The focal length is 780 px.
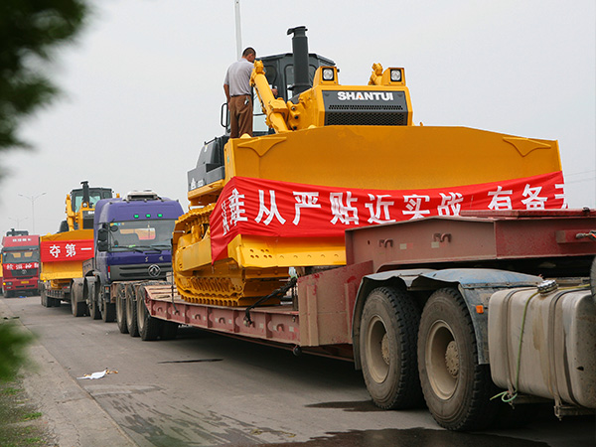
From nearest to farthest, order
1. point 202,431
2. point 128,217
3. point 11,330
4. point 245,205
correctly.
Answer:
1. point 11,330
2. point 202,431
3. point 245,205
4. point 128,217

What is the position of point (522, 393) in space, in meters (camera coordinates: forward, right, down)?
(5.48, 1.58, 1.20)

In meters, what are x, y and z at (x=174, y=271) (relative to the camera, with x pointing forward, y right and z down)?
(15.61, -2.48, 0.97)

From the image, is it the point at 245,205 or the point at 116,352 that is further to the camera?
the point at 116,352

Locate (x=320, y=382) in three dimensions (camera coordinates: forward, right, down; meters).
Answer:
(9.26, 0.27, 1.90)

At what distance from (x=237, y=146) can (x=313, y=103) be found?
5.64 feet

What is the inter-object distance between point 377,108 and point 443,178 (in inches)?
55.5

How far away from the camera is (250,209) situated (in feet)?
31.4

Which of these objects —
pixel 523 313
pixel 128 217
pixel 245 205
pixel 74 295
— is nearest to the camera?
pixel 523 313

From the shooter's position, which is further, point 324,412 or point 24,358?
point 324,412

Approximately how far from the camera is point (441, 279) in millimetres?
6152

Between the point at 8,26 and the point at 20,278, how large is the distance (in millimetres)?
49926

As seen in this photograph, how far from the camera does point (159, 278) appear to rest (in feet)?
63.6

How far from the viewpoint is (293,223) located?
9703 millimetres

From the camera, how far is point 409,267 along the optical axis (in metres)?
7.53

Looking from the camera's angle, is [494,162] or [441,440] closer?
[441,440]

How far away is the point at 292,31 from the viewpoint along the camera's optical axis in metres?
11.4

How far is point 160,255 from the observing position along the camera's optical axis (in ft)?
65.1

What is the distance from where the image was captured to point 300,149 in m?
9.88

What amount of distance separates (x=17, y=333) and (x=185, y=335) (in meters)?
15.3

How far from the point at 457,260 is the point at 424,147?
3785mm

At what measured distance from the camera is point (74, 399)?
861cm

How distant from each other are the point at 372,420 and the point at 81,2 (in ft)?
18.3
